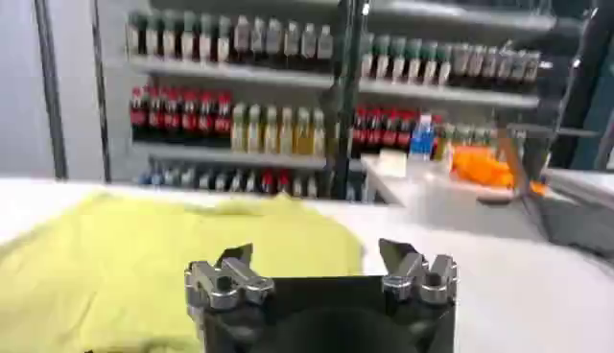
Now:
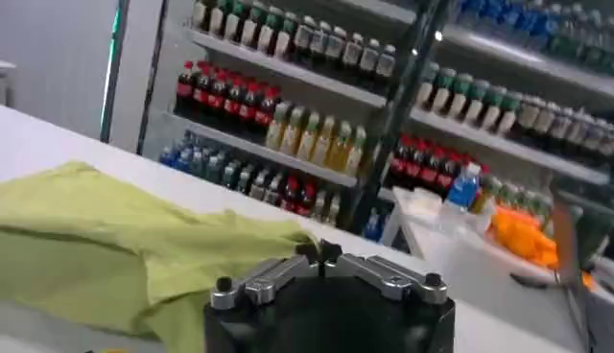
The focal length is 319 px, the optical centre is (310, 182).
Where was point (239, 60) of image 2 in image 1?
[185, 76]
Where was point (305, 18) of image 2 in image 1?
[239, 20]
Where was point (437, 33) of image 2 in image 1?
[365, 4]
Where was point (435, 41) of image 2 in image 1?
[364, 14]
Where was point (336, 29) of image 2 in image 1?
[271, 23]
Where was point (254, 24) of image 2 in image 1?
[191, 36]
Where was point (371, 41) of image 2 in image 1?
[306, 28]
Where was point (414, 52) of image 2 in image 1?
[348, 28]
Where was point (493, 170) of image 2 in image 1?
[443, 118]
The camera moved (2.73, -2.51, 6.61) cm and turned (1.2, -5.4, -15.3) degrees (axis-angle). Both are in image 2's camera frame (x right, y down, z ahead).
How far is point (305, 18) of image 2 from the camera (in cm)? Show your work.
Match in image 1: (239, 20)
Lens distortion: small
With the camera's turn undone = (239, 20) rotated by (-1.2, 5.4, 15.3) degrees = (313, 21)
Disparity in x = 313 - 305 = 8 px, too small to triangulate
Estimated depth: about 129.3 cm
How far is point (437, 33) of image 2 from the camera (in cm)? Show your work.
Match in image 1: (365, 4)
Lens distortion: small
With the camera's turn undone = (365, 4) rotated by (-1.2, 5.4, 15.3) degrees = (441, 33)
Disparity in x = 441 - 437 = 4 px, too small to triangulate
Estimated depth: about 109.6 cm
